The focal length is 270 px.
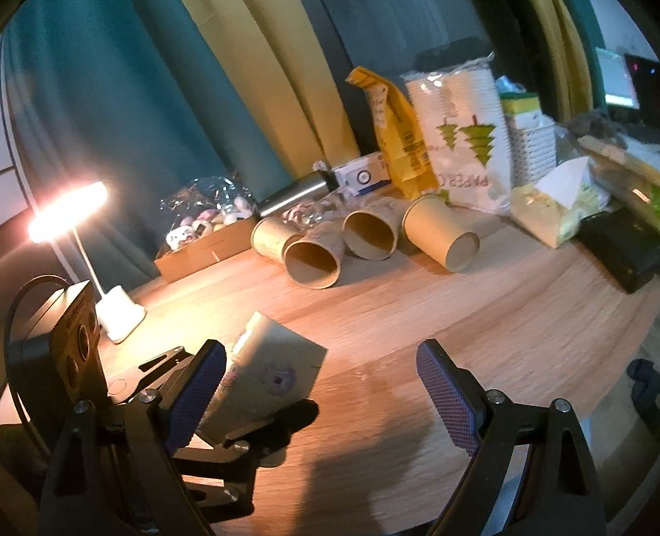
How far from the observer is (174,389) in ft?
0.234

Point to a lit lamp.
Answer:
(67, 210)

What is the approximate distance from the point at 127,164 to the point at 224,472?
643mm

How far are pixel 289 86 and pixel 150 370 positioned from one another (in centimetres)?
51.3

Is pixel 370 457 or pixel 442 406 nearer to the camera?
pixel 442 406

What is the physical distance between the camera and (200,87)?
38.9 cm

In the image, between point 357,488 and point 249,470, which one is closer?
point 249,470

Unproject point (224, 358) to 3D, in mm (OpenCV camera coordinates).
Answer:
(-47, 41, 107)

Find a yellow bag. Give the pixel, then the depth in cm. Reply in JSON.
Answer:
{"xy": [398, 141], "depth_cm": 41.8}

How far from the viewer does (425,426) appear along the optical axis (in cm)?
16.0

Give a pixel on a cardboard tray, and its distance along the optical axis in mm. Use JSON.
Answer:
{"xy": [205, 248], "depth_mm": 508}

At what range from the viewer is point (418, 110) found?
33.9 centimetres

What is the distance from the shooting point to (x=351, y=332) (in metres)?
0.264

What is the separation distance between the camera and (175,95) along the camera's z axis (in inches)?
16.76

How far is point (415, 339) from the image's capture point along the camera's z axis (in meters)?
0.228

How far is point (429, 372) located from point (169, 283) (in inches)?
23.65

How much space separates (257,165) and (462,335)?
0.492 metres

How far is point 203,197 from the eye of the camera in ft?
1.716

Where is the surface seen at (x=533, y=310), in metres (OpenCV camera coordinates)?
(0.193, 0.040, 0.193)

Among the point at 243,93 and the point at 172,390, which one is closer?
the point at 172,390
